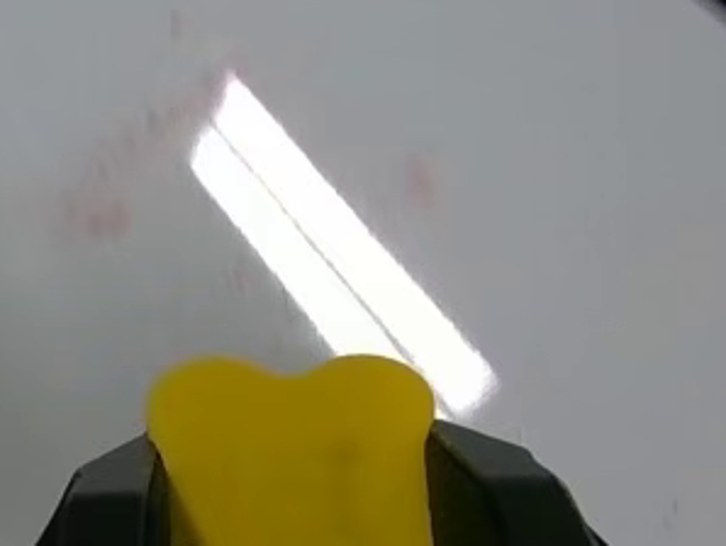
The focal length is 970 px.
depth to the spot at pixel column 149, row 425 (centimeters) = 9.2
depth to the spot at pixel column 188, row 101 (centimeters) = 16.4
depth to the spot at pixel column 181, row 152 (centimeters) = 16.1
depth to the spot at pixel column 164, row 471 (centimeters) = 9.1
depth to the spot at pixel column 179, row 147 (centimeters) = 16.1
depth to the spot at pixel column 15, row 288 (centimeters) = 15.4
